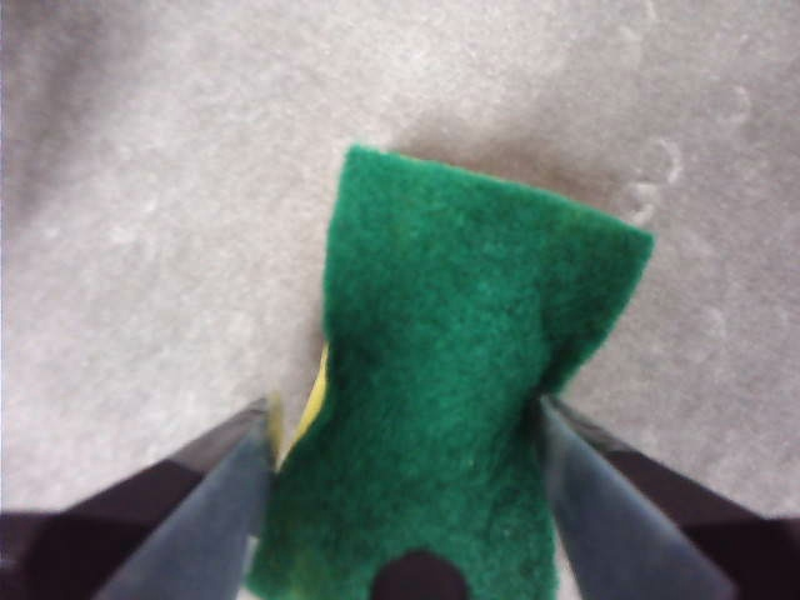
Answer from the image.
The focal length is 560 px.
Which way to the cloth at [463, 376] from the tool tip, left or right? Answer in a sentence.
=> The cloth at [463, 376] lies to the gripper's right.
